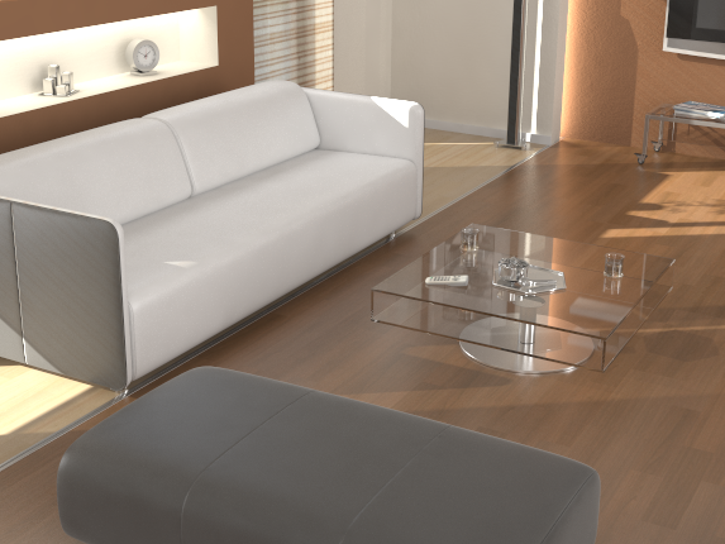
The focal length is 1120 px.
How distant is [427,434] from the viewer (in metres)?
3.01

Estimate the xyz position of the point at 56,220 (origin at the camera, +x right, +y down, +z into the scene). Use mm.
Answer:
(-1016, -173, 3810)

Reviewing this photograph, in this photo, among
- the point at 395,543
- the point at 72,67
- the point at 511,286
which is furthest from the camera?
the point at 72,67

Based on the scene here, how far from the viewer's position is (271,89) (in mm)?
5561

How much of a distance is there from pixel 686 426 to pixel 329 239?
1809mm

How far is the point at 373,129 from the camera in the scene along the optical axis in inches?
222

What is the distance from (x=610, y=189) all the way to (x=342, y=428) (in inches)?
151

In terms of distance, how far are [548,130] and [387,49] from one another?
128cm

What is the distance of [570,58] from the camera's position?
293 inches

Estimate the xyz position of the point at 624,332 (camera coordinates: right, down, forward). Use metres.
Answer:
(0.92, 0.21, 3.92)

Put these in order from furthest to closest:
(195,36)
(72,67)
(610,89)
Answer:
(610,89) > (195,36) > (72,67)

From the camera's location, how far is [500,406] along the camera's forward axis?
3.91m

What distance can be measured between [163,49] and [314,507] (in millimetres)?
3797

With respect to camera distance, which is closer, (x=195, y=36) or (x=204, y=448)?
(x=204, y=448)

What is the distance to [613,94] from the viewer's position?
24.2 feet

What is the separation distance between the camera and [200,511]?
9.13ft

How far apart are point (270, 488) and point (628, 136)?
5253 millimetres

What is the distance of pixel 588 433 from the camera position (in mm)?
3730

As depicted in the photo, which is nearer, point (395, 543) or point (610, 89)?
point (395, 543)

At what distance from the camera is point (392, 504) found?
270 centimetres

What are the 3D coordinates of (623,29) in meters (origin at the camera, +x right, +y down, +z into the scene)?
(1.71, -1.59, 7.21)

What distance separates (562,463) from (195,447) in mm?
947

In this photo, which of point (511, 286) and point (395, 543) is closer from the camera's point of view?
point (395, 543)
